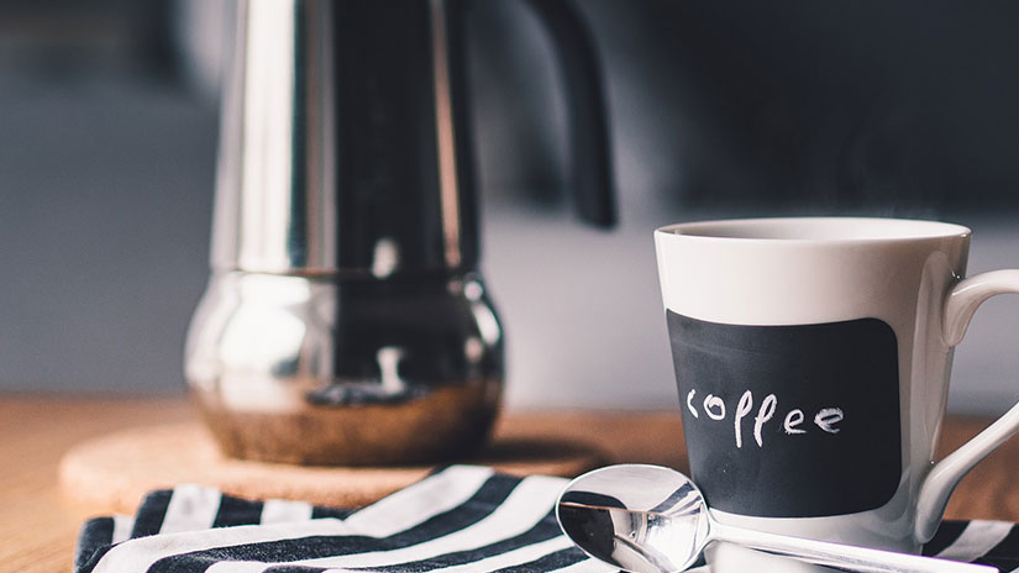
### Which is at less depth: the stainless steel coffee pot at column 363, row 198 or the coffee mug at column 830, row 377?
The nearer one is the coffee mug.

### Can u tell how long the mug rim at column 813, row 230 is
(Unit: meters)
My estimate is 0.094 meters.

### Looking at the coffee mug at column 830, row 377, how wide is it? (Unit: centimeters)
Looks like 9.6 centimeters.

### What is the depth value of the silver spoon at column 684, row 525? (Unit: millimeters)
Approximately 525 millimeters.

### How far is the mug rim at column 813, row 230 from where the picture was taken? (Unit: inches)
About 22.5 inches from the camera.

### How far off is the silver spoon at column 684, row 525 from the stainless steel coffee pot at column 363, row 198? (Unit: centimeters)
Somewhere around 20.2 centimeters.

